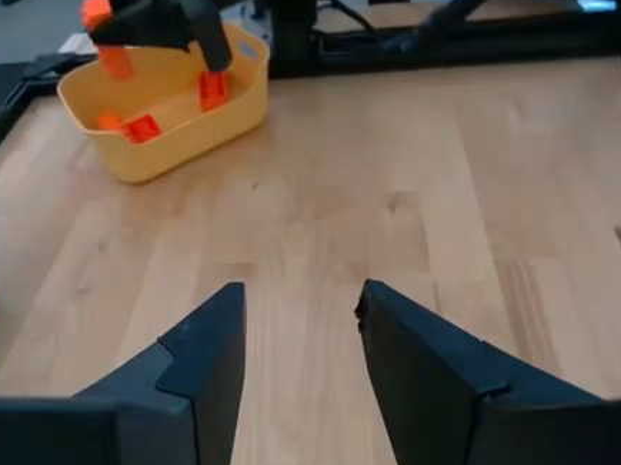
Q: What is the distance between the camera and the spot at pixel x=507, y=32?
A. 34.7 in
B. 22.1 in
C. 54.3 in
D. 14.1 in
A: B.
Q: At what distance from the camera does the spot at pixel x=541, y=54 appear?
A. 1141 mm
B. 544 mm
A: B.
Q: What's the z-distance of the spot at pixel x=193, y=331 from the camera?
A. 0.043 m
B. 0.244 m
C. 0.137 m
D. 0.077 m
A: D.
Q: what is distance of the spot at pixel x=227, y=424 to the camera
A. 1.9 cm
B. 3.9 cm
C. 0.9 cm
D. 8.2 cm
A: D.
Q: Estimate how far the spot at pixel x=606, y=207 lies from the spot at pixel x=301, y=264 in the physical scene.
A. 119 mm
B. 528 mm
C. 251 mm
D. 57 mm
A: C.
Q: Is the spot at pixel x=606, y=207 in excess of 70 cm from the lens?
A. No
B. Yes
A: A.
